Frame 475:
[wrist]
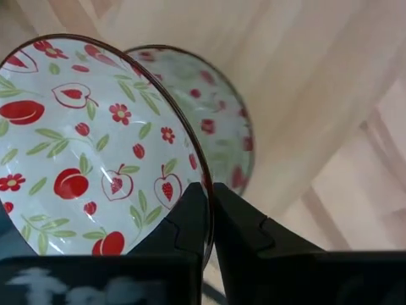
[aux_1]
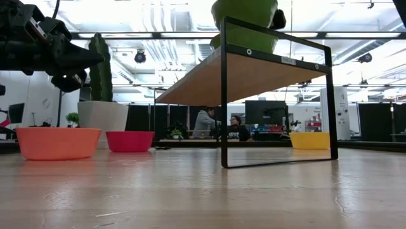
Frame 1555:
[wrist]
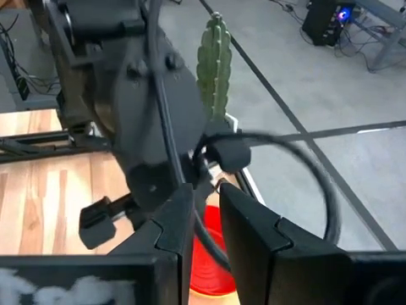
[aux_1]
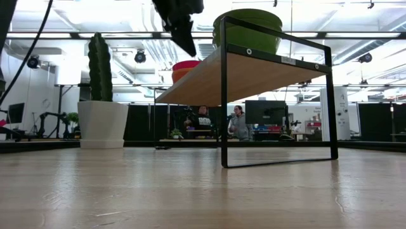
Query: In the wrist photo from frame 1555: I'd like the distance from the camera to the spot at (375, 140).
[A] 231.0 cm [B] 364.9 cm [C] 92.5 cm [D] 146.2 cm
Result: A
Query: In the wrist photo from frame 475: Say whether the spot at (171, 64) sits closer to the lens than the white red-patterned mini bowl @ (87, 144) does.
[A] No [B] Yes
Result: A
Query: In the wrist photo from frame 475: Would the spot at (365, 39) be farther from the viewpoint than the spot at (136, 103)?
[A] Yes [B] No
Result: A
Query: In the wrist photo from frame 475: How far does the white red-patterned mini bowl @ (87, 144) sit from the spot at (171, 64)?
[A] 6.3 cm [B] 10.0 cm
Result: B
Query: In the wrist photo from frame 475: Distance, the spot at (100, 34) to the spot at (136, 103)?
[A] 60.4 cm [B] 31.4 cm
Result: B
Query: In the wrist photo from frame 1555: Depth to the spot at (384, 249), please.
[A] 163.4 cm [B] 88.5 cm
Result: A
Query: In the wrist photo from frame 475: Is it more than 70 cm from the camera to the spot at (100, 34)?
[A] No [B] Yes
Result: A
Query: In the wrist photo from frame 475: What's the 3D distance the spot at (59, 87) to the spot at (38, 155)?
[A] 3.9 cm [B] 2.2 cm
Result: A
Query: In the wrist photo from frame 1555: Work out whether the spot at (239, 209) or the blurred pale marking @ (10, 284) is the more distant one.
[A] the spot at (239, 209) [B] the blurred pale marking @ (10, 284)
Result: A
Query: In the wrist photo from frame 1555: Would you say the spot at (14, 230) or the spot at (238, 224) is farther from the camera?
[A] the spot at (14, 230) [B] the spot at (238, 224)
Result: A
